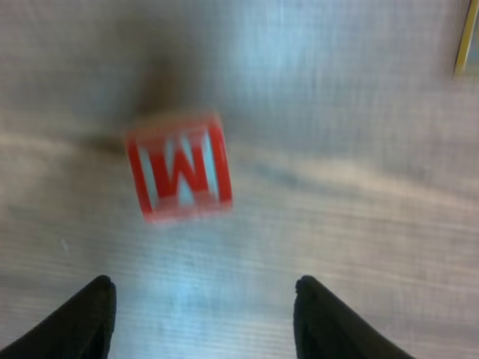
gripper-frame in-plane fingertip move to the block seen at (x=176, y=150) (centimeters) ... left 1 / up 4
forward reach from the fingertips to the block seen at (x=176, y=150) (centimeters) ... 2
